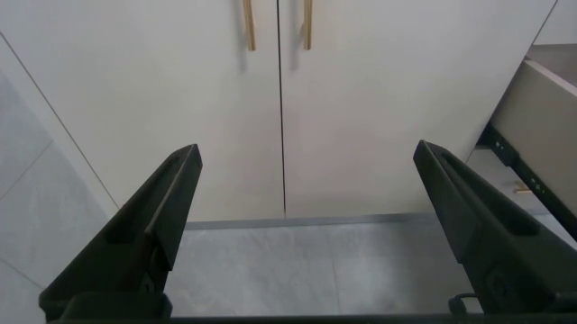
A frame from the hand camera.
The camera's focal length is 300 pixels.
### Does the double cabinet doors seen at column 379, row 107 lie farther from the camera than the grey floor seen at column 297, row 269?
No.

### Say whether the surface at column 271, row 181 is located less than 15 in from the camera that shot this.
No.

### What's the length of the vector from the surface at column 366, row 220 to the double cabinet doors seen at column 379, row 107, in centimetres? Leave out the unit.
40.4

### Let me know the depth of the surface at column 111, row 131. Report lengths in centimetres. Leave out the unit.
51.7

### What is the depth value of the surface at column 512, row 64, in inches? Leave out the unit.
18.7

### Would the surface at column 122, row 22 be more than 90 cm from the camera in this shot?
No.

